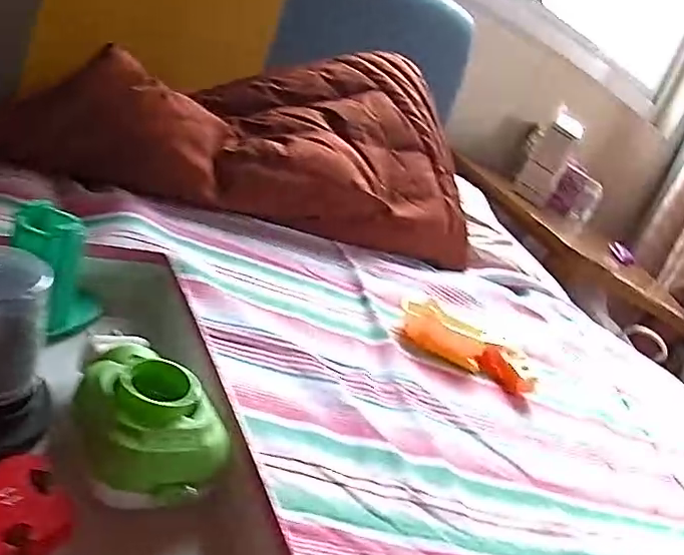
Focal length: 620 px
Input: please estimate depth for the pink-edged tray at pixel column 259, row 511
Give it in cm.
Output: About 19.4 cm from the camera.
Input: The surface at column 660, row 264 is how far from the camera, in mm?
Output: Estimated at 1732 mm.
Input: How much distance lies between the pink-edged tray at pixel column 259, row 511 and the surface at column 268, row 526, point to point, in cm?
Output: Around 0.7 cm.
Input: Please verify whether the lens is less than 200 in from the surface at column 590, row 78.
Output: Yes
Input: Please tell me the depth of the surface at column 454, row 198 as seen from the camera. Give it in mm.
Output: Depth: 699 mm.
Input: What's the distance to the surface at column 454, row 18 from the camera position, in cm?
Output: Roughly 113.2 cm.
